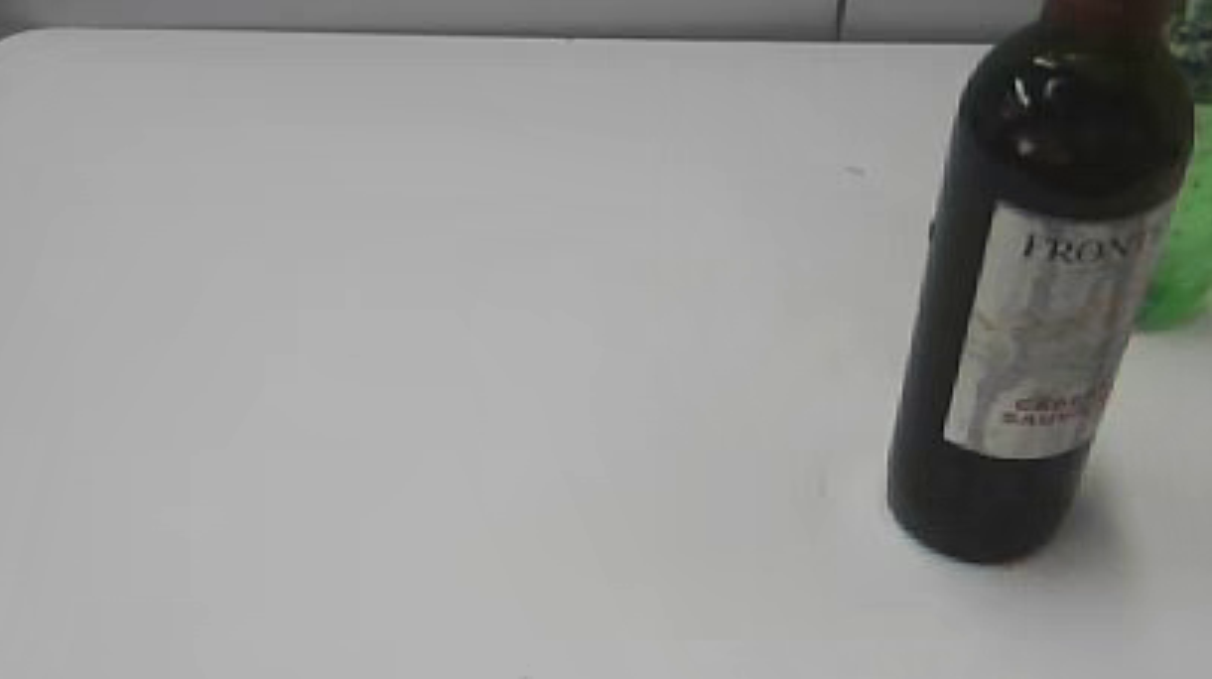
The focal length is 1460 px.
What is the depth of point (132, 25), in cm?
66.2
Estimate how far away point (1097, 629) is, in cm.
43.6
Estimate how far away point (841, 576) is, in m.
0.448
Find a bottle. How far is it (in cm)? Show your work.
Location: (1073, 129)
Edge pixels: (946, 184), (1159, 238)
Size in the image = sqrt((1159 - 946)^2 + (238 - 184)^2) = 220 px
Real size: about 5.5 cm
Distance from the camera = focal length * real size / size in the image = 1460 * 5.5 / 220 = 36.5 cm
